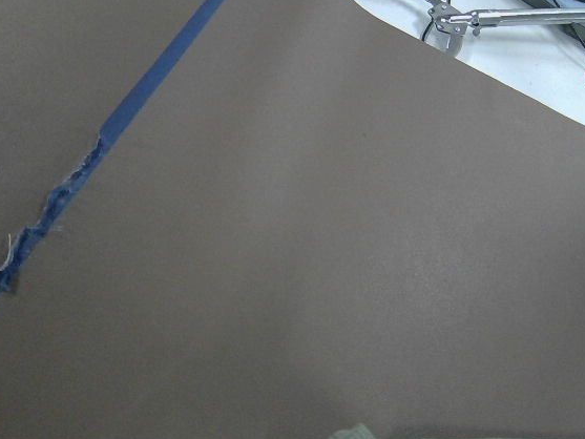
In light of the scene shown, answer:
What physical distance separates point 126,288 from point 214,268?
0.128 feet

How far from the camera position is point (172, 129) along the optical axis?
0.257m

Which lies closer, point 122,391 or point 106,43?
point 122,391

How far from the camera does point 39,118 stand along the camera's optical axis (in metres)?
0.238

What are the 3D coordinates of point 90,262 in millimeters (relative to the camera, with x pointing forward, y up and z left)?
(210, -18, 86)

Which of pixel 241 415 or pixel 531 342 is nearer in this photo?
pixel 241 415

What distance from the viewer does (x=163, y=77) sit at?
273mm

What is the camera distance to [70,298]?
0.657 feet

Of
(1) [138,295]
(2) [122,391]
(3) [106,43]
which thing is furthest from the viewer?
(3) [106,43]

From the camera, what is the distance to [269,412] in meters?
0.200

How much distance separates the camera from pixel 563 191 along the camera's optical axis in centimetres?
32.6

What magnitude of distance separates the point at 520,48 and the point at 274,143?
0.477 meters

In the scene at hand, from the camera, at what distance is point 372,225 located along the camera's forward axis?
264 mm

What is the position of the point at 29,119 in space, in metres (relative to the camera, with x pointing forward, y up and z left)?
(0.236, 0.048, 0.125)

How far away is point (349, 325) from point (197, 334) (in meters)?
0.071

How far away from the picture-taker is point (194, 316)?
21.1 cm

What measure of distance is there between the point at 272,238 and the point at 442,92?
0.180 meters

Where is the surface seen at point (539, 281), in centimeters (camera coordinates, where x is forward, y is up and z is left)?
(27.9, -3.6, -14.3)

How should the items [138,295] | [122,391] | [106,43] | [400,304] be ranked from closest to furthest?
[122,391], [138,295], [400,304], [106,43]

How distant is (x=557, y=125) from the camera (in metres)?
0.361

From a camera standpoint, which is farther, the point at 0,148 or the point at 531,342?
the point at 531,342

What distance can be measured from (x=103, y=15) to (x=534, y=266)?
0.947ft

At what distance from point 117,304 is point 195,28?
0.179 meters
